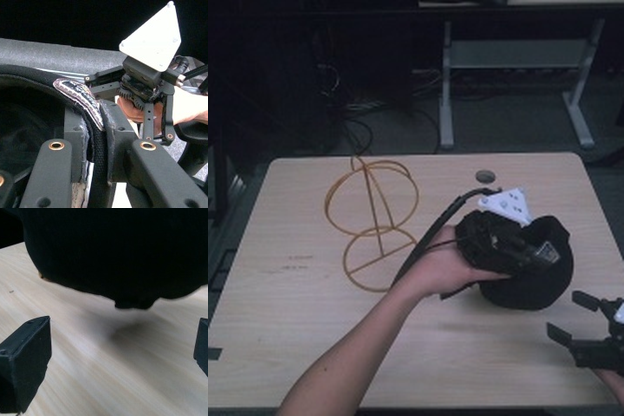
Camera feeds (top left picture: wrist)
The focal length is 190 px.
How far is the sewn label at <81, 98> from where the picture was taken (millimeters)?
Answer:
Roughly 92 mm from the viewpoint.
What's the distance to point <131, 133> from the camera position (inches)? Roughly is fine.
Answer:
About 3 in from the camera.
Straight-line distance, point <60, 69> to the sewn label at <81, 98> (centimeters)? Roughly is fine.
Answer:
Roughly 131 cm in a straight line.
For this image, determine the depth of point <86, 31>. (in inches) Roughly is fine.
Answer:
51 in or so.
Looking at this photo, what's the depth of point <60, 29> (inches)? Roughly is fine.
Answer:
About 50 in from the camera.
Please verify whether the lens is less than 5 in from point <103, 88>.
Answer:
nope
